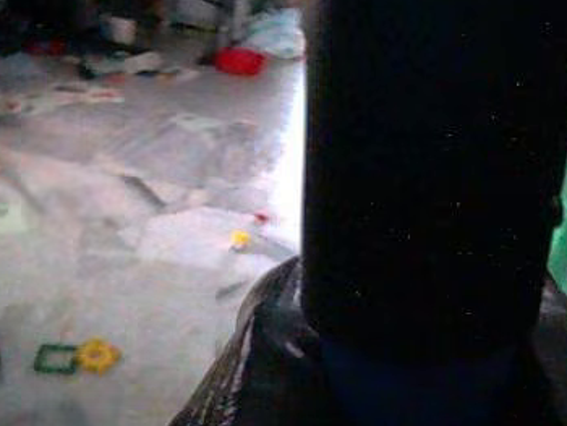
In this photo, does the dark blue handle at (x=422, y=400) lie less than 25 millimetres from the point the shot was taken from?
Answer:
no
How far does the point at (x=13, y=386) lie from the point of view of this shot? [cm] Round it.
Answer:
108 centimetres
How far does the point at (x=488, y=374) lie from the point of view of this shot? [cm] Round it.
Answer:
6 centimetres
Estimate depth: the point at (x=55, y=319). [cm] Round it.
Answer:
124 centimetres
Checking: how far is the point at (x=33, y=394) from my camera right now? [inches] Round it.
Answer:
42 inches
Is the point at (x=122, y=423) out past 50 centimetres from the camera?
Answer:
yes
